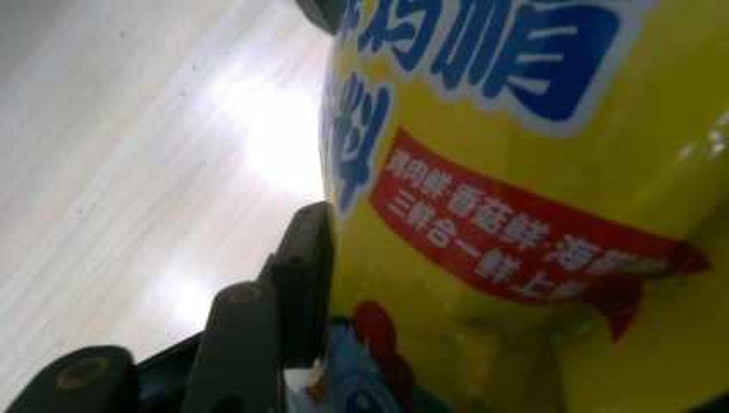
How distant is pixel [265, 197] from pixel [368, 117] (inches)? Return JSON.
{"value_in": 12}

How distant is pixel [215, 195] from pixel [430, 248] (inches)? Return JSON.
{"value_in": 11}

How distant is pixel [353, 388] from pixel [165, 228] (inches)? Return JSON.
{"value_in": 10}

